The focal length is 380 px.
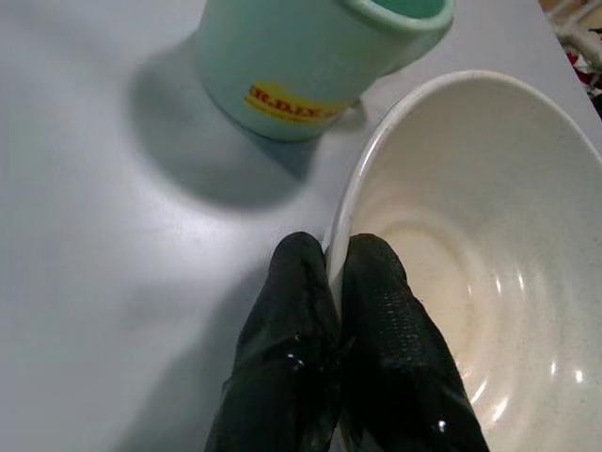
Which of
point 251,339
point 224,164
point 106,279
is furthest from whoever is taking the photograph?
point 224,164

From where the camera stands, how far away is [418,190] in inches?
6.04

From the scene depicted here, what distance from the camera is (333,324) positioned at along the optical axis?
65 millimetres

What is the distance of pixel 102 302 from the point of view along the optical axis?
13.0 centimetres

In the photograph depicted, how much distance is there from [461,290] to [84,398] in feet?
0.49

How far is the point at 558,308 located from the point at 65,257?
197mm

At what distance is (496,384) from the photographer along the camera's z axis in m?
0.16

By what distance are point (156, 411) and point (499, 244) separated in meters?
0.15

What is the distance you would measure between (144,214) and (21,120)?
0.175 feet

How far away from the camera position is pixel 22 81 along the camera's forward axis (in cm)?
14.1

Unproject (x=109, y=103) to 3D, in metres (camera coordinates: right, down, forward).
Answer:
(-0.077, -0.048, 0.154)

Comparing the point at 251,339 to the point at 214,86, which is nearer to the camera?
the point at 251,339

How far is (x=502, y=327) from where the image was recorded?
168 millimetres

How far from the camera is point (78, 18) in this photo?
0.16m

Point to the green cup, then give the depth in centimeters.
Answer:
(310, 66), 14.5 centimeters

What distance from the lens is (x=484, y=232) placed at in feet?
0.56

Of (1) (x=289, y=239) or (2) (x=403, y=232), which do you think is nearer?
(1) (x=289, y=239)

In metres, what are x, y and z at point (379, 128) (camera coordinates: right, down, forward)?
(0.020, -0.024, 0.099)
